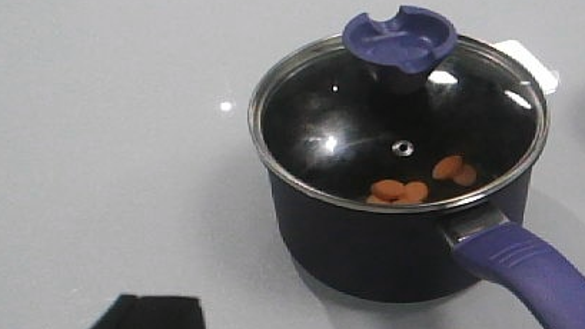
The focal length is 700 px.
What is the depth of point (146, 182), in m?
0.498
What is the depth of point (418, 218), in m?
0.354
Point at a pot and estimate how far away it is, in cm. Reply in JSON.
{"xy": [419, 185], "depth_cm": 40.3}
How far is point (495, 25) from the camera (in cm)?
64.4
